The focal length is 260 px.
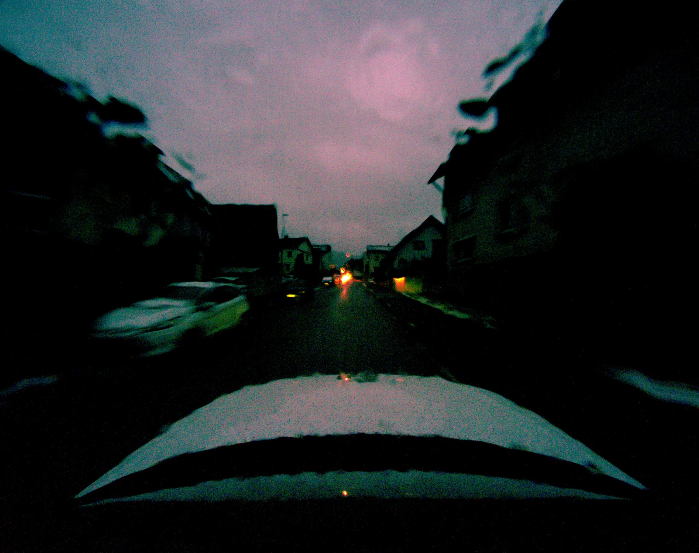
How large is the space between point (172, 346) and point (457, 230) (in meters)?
13.5

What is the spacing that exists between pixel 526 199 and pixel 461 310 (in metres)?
4.32

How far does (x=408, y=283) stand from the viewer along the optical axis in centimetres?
2056

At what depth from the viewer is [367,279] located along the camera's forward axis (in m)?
69.8

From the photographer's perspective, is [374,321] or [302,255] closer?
[374,321]

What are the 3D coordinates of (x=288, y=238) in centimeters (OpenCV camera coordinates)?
(-1349, -732, 5322)

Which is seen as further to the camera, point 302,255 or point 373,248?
point 373,248

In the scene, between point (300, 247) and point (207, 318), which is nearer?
point (207, 318)

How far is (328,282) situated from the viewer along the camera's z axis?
129 feet

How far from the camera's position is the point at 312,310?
38.5 feet

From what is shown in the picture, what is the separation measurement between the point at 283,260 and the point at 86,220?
3825 centimetres

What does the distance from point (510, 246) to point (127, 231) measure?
732 inches

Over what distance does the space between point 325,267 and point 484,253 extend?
67762mm

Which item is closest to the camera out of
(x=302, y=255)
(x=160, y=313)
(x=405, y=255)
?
(x=160, y=313)

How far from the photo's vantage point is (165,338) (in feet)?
15.4

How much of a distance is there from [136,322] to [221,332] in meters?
2.02

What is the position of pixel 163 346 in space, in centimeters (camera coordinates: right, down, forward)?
(-341, 125, 466)

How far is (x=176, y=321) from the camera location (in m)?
4.91

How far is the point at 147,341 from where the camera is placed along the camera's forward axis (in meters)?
4.53

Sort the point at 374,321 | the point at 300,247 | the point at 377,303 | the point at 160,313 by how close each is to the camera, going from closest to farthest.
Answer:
the point at 160,313 → the point at 374,321 → the point at 377,303 → the point at 300,247

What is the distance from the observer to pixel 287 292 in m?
15.8

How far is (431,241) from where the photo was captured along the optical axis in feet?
130

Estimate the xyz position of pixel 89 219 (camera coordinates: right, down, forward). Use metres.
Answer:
(-12.09, -2.48, 11.95)
